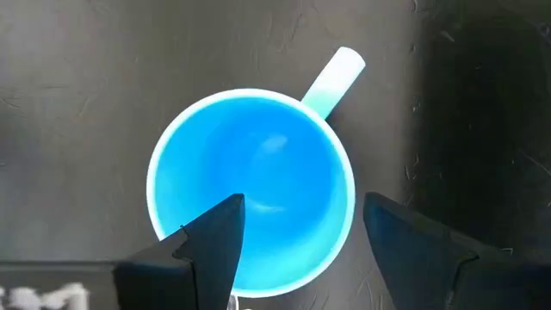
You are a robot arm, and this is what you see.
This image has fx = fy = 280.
**If the lens is focused on the handle at [345, 65], should I tell the photographer to turn the focus nearer or farther to sharpen the light-blue cup at [250, 143]?**
farther

**Suppose the robot is aiming for the light-blue cup at [250, 143] but is positioned above the handle at [345, 65] by mistake. To fix this, should it move left or right?**
left

**Is `depth(the handle at [345, 65]) - depth(the light-blue cup at [250, 143])` negative or positive?**
negative

**Suppose the image is rotated so its left edge becomes the top edge. Would the handle at [345, 65] be below or above the light-blue cup at [250, 143]?**
below

